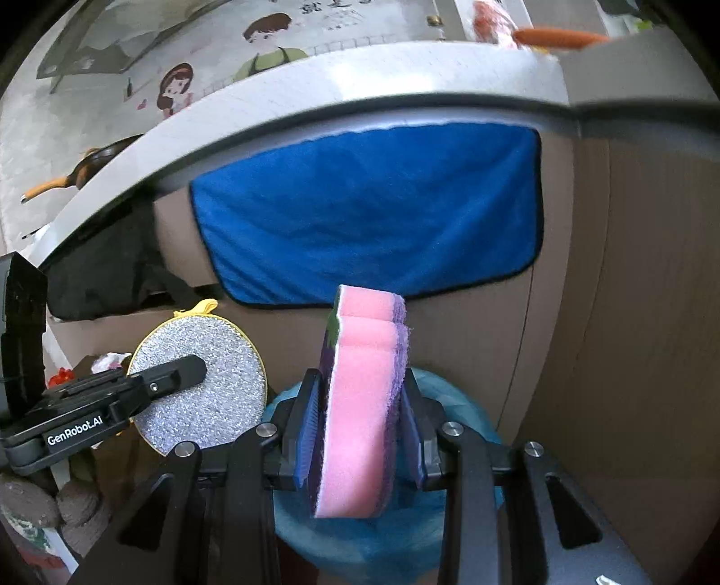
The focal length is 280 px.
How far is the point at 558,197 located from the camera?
0.695 ft

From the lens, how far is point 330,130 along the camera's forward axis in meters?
0.22

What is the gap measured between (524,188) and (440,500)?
273mm

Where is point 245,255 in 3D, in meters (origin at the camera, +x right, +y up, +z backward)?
(-0.118, 0.051, -0.271)

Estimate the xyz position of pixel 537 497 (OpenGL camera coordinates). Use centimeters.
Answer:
(4.5, -4.8, -4.6)

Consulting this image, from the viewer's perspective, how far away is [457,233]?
0.24m

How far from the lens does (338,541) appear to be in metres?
0.15

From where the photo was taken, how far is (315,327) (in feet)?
1.06

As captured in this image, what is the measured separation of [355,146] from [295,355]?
10.13 inches

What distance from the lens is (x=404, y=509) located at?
0.532 feet

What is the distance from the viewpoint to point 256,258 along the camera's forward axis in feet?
0.89

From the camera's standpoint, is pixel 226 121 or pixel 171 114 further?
pixel 171 114

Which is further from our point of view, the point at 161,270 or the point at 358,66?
the point at 161,270

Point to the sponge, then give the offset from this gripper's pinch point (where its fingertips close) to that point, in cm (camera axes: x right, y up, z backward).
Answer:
(360, 418), offset (0.0, -0.7, 3.0)

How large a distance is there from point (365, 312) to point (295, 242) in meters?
0.17

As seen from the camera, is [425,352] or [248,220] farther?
[425,352]

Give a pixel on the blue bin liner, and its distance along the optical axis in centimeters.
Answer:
(455, 405), 24.7 centimeters

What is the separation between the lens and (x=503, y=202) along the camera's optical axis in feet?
0.71

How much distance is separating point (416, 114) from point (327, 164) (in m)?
0.10
